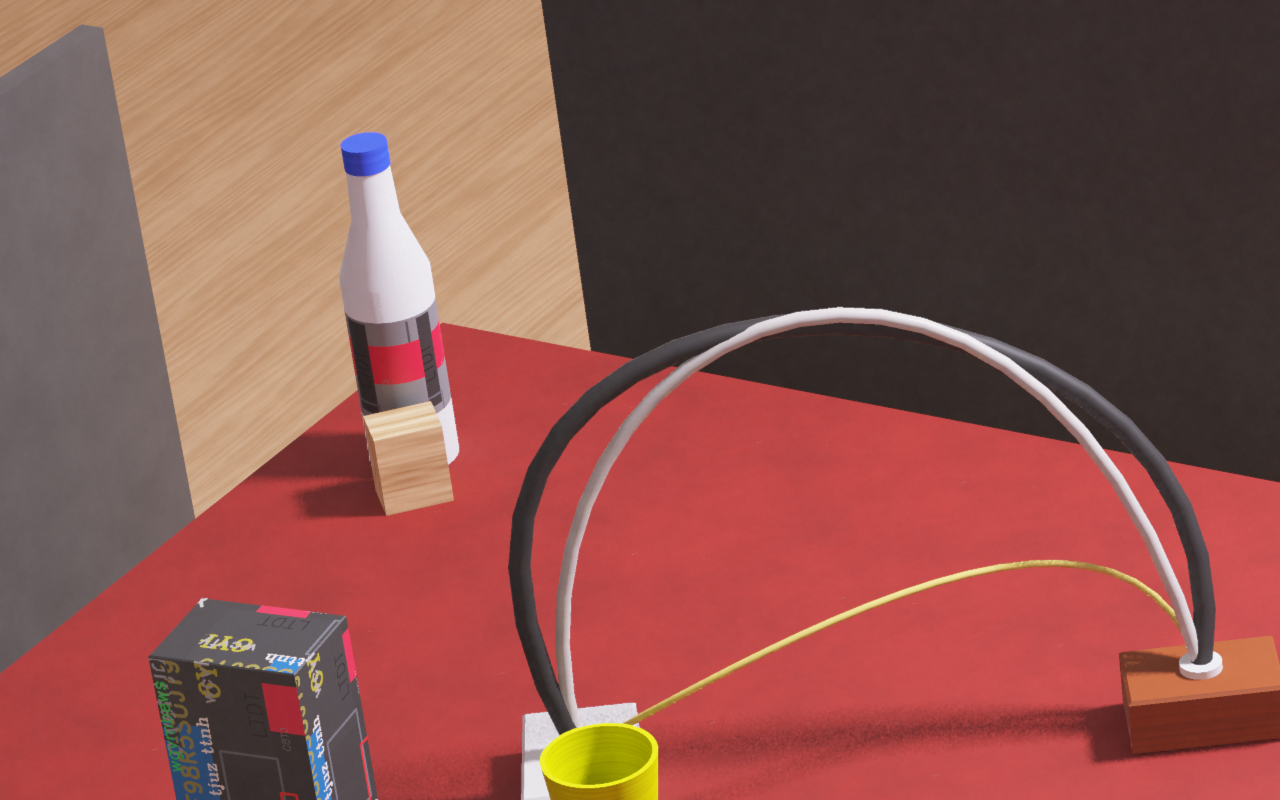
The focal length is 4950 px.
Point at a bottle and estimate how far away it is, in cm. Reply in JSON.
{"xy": [389, 296], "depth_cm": 320.3}
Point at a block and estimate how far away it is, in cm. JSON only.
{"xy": [408, 458], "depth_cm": 320.8}
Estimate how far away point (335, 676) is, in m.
2.739
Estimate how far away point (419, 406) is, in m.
3.230
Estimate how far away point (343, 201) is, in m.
5.403
